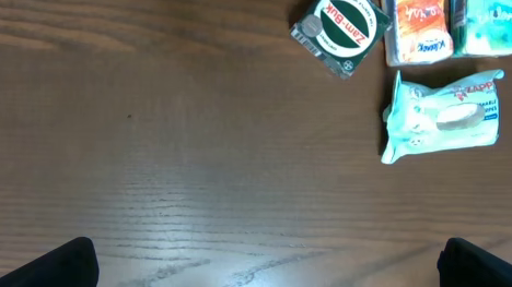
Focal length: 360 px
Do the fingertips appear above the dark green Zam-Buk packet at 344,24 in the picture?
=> No.
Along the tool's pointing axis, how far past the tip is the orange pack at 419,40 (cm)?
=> 23.4 cm or so.
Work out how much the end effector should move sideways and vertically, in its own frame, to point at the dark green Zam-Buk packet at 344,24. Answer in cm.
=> Move the gripper 6.6 cm to the right and 2.4 cm up.
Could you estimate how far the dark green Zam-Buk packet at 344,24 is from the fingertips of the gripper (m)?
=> Looks like 0.247 m.
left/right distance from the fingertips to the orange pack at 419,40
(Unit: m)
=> That's 0.131 m to the right.
